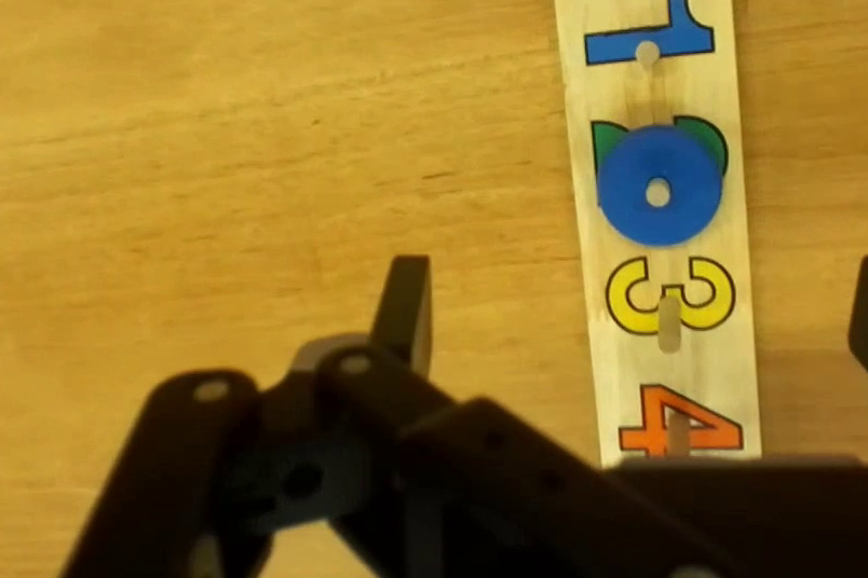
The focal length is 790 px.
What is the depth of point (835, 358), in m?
0.27
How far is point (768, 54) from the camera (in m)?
0.25
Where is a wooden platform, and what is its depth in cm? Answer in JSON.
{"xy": [601, 94], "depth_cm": 25.9}
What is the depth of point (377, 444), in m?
0.10
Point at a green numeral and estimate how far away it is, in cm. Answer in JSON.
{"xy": [706, 131], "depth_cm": 25.5}
